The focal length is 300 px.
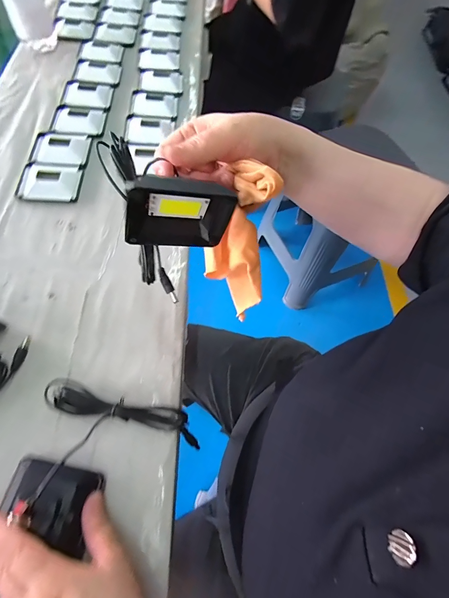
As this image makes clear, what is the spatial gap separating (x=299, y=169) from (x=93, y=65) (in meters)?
0.50

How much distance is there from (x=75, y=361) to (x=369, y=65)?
2.09 metres

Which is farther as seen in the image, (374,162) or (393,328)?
(374,162)

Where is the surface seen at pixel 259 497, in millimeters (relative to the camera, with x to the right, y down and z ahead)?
(30, 169, 259)

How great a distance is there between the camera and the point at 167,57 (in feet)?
1.88

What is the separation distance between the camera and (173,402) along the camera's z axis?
312 millimetres

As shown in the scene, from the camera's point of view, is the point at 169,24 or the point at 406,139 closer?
the point at 169,24

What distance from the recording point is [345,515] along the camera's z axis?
7.10 inches

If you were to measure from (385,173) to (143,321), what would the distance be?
0.988 feet

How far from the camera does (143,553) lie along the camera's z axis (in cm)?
26.1

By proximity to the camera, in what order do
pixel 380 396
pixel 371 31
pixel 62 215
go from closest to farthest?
pixel 380 396
pixel 62 215
pixel 371 31

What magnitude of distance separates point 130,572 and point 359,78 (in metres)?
2.18

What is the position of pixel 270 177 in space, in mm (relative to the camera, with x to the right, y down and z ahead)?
(33, -86, 215)

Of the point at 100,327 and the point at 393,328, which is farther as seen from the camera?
the point at 100,327

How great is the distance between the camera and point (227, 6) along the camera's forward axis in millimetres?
1513

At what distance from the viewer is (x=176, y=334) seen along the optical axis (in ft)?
1.16

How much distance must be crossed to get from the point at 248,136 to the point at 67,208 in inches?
11.29

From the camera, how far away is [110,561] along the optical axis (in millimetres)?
230

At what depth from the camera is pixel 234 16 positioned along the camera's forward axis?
811 millimetres

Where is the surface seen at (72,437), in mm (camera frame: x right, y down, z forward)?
(-151, 137, 301)

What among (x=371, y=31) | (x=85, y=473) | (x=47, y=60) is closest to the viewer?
(x=85, y=473)

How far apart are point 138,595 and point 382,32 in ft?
7.35

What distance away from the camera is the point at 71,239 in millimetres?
394
